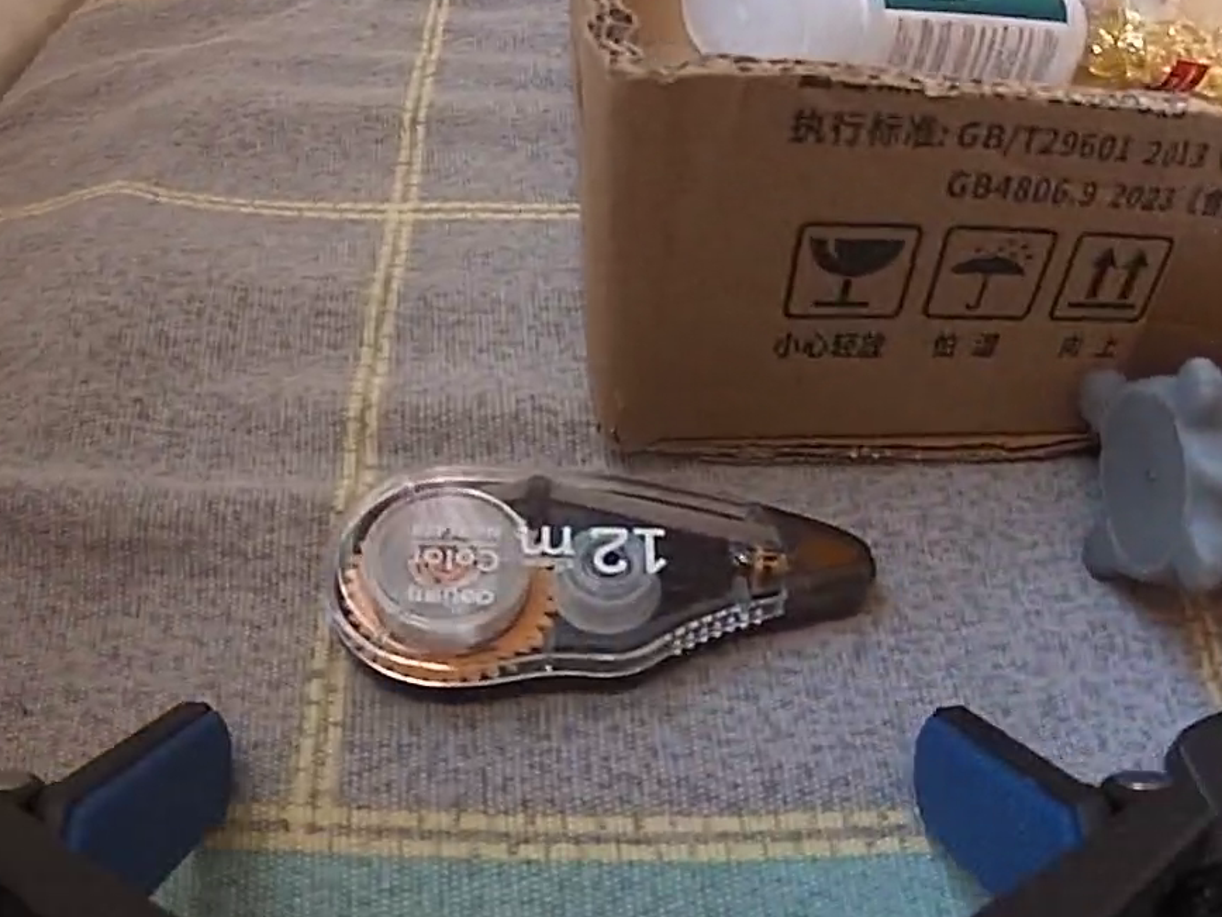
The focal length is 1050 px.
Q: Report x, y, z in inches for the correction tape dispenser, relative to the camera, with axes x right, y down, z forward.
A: [0.1, 0.8, 6.3]
